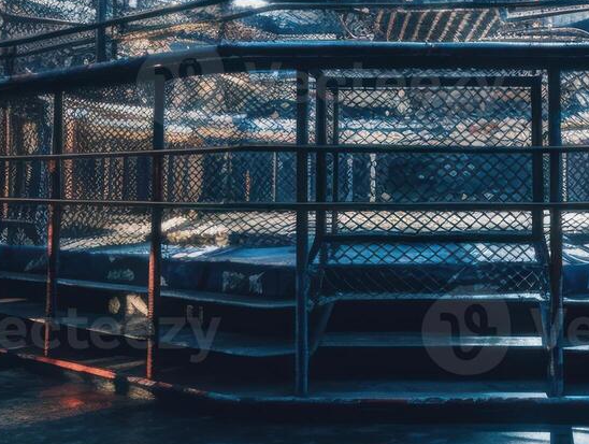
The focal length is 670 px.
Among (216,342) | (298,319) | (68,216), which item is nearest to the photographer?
(298,319)

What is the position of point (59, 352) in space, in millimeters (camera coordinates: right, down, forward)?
(-1617, 888, 5593)

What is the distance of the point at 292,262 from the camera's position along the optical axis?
4.90 metres

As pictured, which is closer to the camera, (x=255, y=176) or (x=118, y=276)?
(x=118, y=276)

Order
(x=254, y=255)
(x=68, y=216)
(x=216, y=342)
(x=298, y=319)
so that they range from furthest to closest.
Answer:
(x=68, y=216) > (x=254, y=255) > (x=216, y=342) > (x=298, y=319)

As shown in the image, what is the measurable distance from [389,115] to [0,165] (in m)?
4.57

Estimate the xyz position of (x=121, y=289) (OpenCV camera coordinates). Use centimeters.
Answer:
(-121, 46, 553)

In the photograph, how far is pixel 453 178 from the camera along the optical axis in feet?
15.6

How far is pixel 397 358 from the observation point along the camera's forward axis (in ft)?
14.2

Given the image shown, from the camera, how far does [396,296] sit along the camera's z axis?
424cm

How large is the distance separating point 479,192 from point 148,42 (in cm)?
429

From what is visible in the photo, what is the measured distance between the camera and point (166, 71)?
4.88m

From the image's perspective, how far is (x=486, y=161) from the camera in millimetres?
4726

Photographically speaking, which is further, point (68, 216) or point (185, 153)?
point (68, 216)

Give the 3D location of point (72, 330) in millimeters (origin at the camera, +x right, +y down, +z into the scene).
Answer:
(-1551, 746, 5628)

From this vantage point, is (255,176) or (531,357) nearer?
(531,357)

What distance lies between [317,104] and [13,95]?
12.3ft

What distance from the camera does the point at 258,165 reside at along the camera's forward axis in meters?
7.69

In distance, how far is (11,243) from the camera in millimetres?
7403

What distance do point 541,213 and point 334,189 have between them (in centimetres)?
143

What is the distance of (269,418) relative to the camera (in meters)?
3.98

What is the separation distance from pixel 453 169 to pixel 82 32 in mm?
3615

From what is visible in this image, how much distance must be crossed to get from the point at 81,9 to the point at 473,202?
5.10 metres
